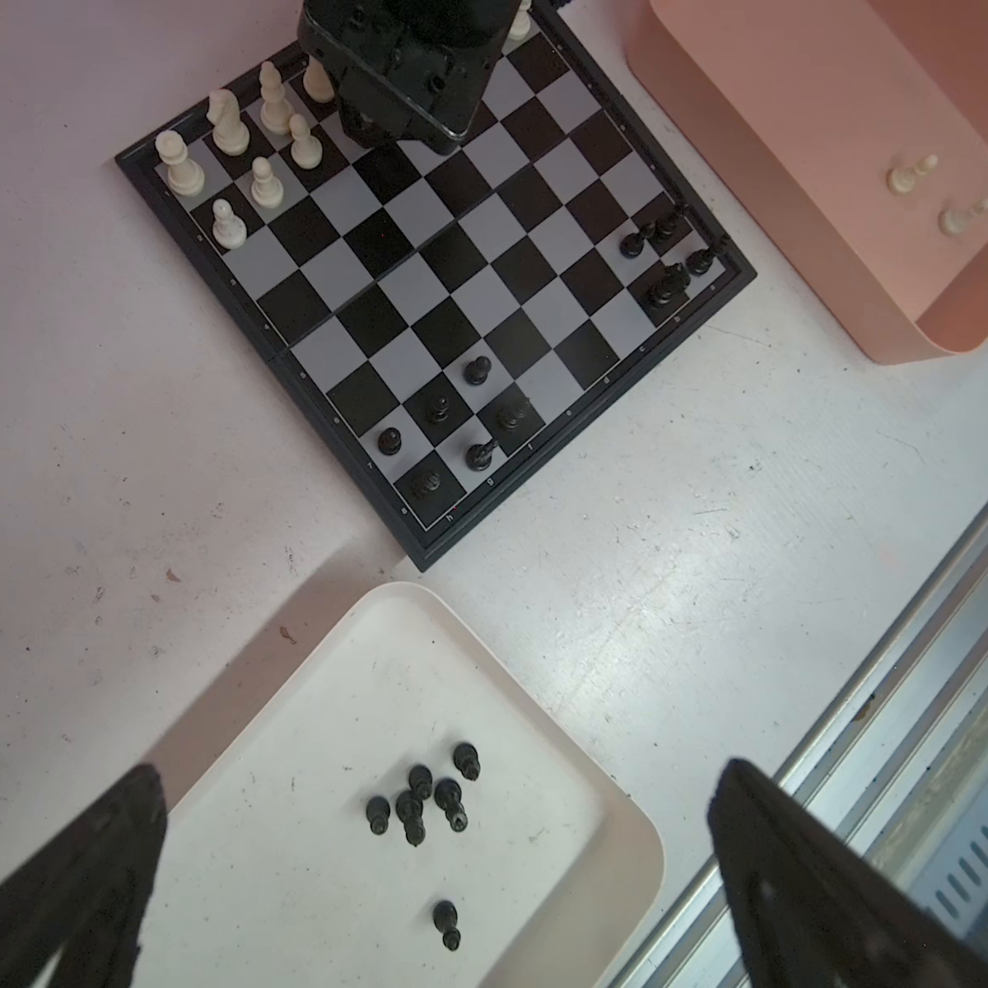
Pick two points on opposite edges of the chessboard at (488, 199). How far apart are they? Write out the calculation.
Physical span ≈ 24.6 cm
Edge pixels: (267, 364), (622, 100)
Span in the image = √((622 − 267)² + (364 − 100)²) = 442 px
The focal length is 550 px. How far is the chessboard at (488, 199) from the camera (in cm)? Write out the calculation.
Depth = focal length × physical span ÷ span in the image = 550 × 24.6 ÷ 442 = 30.6 cm
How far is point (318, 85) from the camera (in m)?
0.29
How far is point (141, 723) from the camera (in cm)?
27.1
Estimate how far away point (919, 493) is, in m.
0.34
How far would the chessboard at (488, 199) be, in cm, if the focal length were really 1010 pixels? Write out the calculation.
Depth = focal length × physical span ÷ span in the image = 1010 × 24.6 ÷ 442 = 56.2 cm
